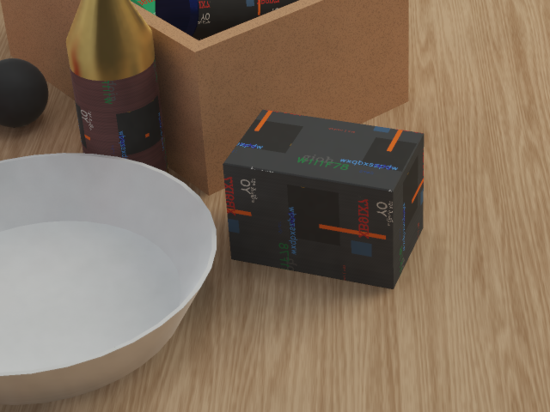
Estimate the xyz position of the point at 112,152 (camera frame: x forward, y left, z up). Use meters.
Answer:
(0.979, 0.116, 0.038)

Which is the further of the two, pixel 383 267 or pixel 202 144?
pixel 202 144

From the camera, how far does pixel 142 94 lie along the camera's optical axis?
962mm

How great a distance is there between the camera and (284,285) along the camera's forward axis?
91.9 centimetres

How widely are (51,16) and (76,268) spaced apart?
10.40 inches

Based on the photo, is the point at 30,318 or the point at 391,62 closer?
the point at 30,318

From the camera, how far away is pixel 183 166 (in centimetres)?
102.7

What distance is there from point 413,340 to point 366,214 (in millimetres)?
86

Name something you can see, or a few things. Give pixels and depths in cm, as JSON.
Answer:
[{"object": "box", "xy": [326, 197], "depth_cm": 88.6}]

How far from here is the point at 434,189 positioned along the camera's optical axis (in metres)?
1.004

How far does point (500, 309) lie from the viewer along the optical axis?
0.886 metres

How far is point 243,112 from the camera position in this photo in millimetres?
998

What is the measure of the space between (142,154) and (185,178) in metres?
0.057

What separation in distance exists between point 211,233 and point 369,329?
12.1cm

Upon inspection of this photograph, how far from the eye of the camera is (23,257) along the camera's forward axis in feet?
3.133

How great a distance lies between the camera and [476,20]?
1220 millimetres

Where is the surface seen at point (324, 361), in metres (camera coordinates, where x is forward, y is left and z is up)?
(0.854, -0.031, -0.097)

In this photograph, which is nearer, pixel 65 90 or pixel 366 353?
pixel 366 353
